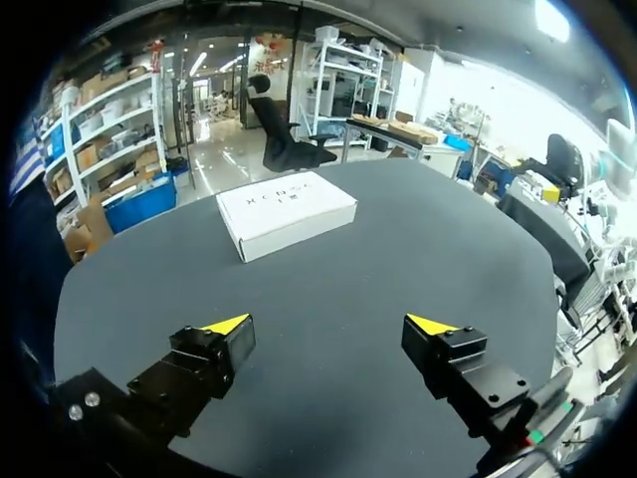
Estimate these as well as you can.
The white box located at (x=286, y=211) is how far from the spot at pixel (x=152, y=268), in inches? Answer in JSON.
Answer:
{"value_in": 9.2}
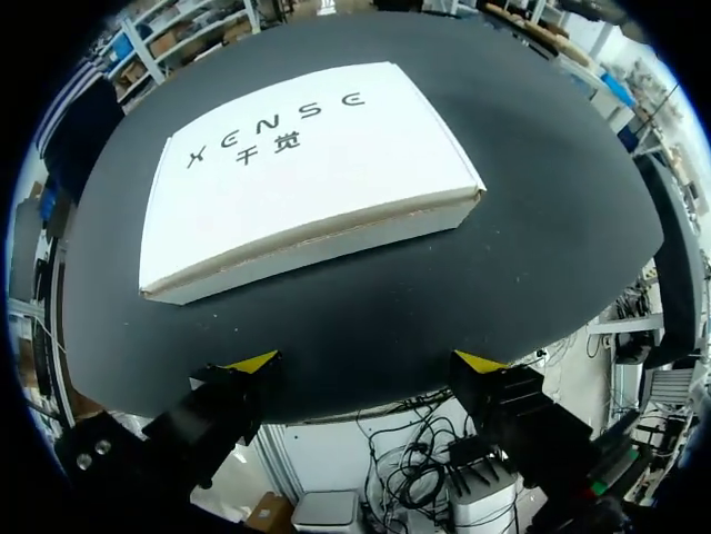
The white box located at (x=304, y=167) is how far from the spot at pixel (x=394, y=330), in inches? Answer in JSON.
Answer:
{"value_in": 3.8}
